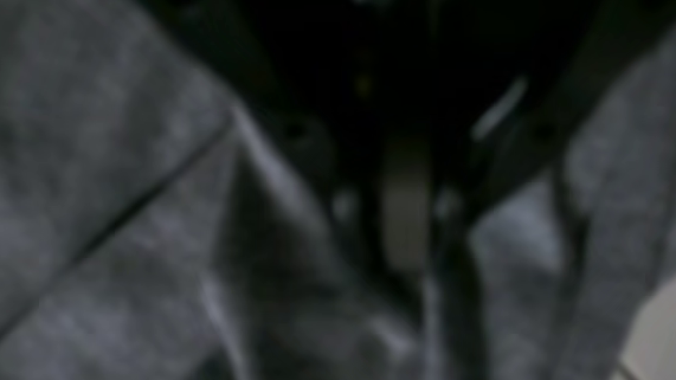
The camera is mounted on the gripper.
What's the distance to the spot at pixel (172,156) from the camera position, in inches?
6 in from the camera.
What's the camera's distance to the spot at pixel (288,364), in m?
0.13 m from the camera.
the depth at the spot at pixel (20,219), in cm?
About 15 cm from the camera.
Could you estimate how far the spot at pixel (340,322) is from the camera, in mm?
Roughly 123 mm from the viewpoint.
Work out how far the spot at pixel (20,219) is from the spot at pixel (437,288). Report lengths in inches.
They're about 4 in apart.
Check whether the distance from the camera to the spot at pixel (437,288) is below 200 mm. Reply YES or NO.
YES
